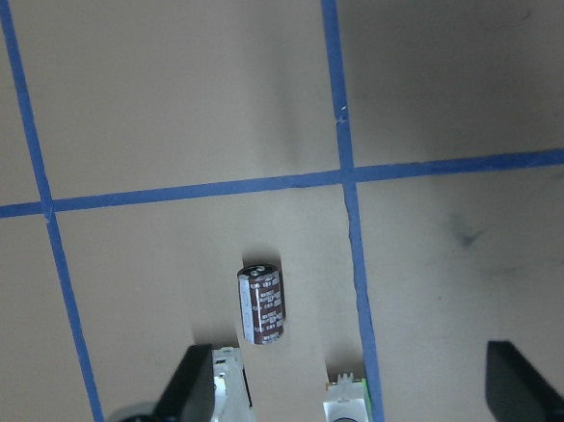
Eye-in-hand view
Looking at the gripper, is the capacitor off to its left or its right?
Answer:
Left.
